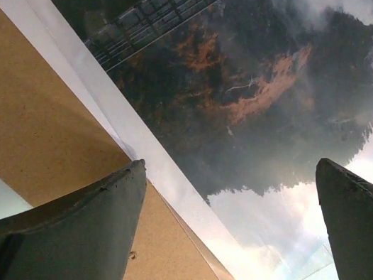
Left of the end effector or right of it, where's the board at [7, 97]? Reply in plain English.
In the photo, the board at [7, 97] is found to the left of the gripper.

